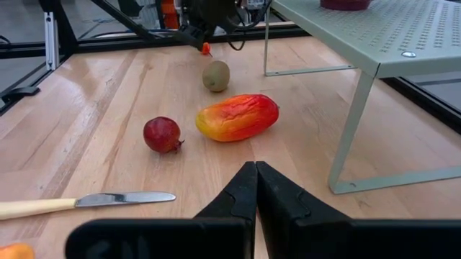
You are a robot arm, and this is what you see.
How far is the knife from the end effector fingertips?
about 0.290 meters

How far sideways must you move the gripper to be aligned with the red fruit at x=162, y=132?
0.102 meters left

Would a 0.1 meters advance of the TCP along its approach vector fall short of the red fruit at x=162, y=132?
yes

